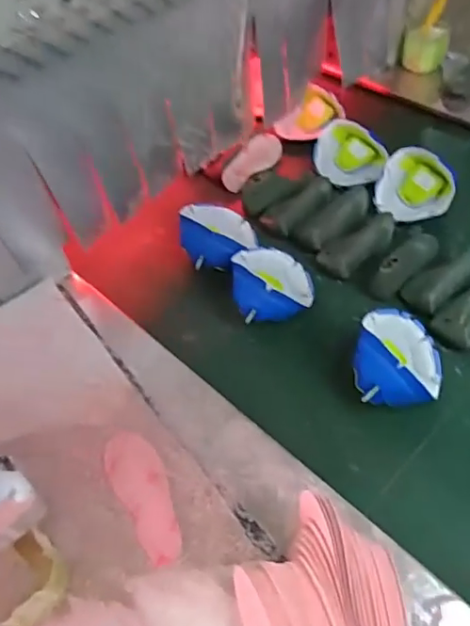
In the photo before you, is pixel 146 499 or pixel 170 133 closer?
pixel 146 499

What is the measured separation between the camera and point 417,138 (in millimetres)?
1081

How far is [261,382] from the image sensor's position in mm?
710

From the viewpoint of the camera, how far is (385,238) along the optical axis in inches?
32.72

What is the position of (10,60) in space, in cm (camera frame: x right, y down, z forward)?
(-26.3, -29.6, 63.5)

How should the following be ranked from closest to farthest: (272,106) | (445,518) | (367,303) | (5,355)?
(445,518)
(5,355)
(367,303)
(272,106)

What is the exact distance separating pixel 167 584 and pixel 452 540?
1.020ft

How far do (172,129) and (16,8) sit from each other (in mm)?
286

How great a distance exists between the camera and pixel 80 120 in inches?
28.60

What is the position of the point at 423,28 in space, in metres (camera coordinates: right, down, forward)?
(0.420, -0.634, 1.170)

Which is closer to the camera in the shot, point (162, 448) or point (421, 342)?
point (162, 448)

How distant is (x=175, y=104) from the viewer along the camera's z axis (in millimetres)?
829

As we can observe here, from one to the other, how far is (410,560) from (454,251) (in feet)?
1.74

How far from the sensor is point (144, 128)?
80.4 centimetres

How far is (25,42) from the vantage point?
0.64 metres

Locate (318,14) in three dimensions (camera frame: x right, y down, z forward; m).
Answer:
(0.151, -0.536, 0.949)

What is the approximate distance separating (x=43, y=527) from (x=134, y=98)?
1.882ft

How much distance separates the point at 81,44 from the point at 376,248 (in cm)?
49.9

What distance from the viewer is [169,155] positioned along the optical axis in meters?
0.87

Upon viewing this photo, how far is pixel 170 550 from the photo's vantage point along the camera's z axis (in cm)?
56.1

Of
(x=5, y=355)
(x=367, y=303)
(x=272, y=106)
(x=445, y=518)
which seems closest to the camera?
(x=445, y=518)

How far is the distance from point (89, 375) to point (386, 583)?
1.400 ft
